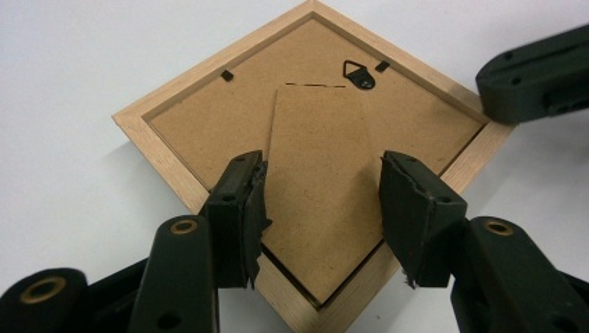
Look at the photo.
**Question:** Compute the depth of the spot at pixel column 253, row 199 in camera coordinates. (in mm)
**Answer:** The depth is 78 millimeters.

**Question:** Report the depth value at the spot at pixel column 343, row 239. (in mm)
**Answer:** 99 millimeters or so.

**Question:** Tell me which of the spot at pixel column 464, row 151 and the spot at pixel column 557, row 193 sits nearer to the lens.
**Answer:** the spot at pixel column 464, row 151

